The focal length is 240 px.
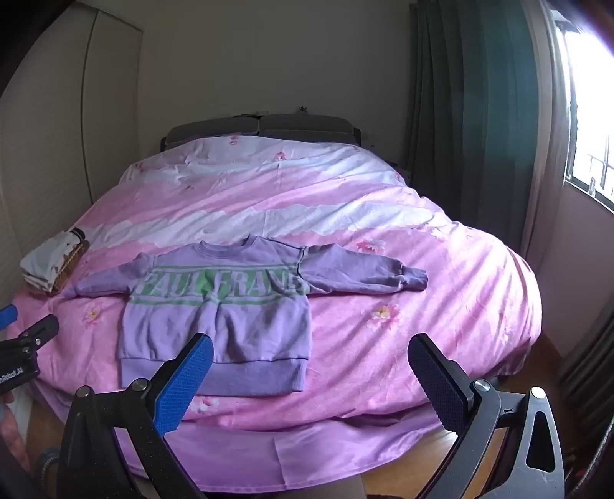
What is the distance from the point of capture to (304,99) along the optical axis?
1.952 m

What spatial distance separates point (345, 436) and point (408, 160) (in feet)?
8.548

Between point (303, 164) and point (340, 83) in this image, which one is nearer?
point (303, 164)

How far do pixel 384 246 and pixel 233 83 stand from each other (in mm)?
2304

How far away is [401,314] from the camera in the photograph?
407 millimetres

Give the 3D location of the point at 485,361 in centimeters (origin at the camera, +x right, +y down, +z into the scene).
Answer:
(34.6, 19.2, 34.1)

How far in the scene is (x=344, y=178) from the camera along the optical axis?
33.78 inches

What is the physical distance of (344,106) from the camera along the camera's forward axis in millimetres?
2037

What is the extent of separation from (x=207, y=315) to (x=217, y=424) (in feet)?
0.612

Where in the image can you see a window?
[591,116]

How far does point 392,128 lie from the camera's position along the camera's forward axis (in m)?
2.212

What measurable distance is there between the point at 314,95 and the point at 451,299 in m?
2.340

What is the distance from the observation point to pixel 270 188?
768 millimetres

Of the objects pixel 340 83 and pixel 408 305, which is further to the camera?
pixel 340 83

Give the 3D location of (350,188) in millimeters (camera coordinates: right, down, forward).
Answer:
(146, -270, 807)

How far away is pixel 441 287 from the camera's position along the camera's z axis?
45.6 cm

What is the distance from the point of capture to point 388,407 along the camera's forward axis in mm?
312

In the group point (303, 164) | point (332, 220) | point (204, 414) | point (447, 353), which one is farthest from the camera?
point (303, 164)
